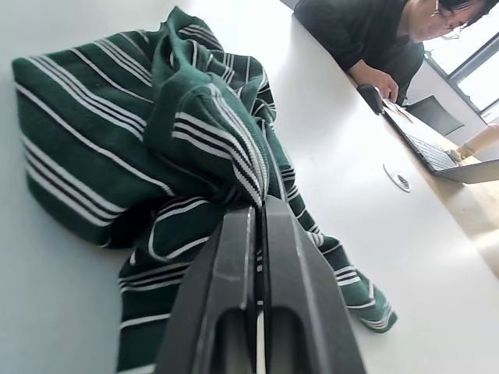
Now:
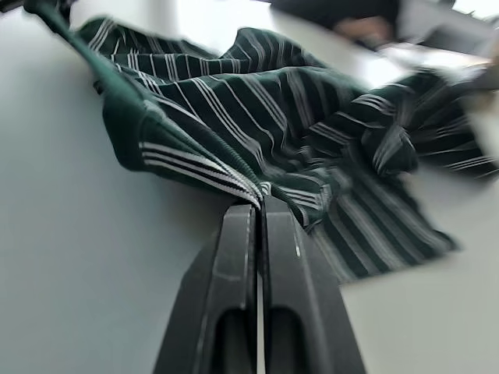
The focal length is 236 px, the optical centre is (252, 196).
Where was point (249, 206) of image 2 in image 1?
on the gripper
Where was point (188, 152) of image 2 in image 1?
moved
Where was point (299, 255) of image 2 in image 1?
on the gripper
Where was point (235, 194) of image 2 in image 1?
on the gripper
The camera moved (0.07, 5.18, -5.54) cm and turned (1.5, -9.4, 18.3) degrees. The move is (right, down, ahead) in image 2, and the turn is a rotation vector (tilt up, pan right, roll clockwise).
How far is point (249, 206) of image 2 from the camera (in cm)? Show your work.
Same point in image 1: it moves with the camera, so can't triangulate
Estimated depth ≈ 8.4 cm
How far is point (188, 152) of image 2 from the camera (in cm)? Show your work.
Same point in image 1: it moved, so can't triangulate
Estimated depth ≈ 9.0 cm
